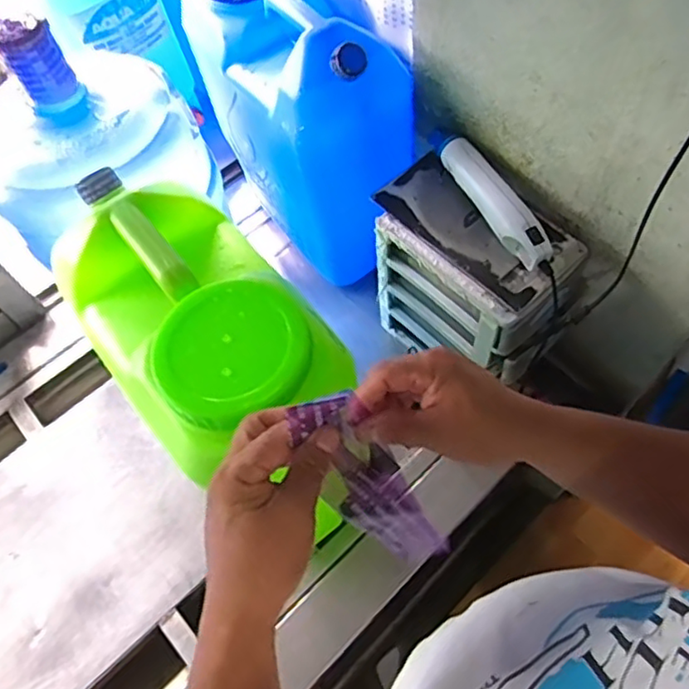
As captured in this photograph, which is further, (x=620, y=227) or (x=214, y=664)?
(x=620, y=227)

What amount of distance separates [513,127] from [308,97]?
24.1cm

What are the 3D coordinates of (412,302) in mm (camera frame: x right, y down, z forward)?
(96, -59, 852)

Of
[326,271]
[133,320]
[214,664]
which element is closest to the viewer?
[214,664]

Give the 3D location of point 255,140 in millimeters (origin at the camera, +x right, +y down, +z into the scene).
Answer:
(-122, -282, 856)

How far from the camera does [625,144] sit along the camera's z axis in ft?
1.918

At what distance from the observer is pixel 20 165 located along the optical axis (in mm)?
694

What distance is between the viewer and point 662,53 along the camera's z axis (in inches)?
19.02

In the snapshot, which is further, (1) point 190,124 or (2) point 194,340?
(1) point 190,124

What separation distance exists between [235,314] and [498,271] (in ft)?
1.138

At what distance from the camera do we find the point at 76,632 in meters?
0.838

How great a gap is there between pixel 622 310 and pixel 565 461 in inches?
16.61

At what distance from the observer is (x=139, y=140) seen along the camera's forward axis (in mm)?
706

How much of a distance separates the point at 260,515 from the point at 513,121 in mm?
529

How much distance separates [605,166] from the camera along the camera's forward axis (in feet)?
2.060

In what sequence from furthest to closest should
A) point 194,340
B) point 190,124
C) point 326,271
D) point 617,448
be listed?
point 326,271, point 190,124, point 194,340, point 617,448

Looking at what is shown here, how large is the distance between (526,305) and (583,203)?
0.447 feet

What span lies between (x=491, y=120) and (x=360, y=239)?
0.822 ft

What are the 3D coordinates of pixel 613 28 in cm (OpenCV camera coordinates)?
(23.1, -27.1, 50.2)

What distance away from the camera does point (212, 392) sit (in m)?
0.473

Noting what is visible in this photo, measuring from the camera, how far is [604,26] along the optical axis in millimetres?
509

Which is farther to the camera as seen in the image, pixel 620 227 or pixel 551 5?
pixel 620 227

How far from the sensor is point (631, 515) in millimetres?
422
